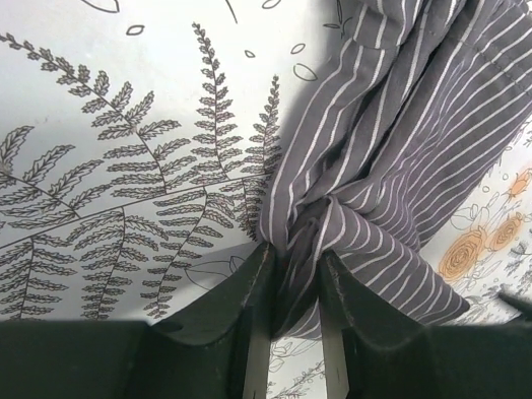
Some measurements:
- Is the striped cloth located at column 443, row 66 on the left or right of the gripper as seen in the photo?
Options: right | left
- right
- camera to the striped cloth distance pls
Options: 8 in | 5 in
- 5 in
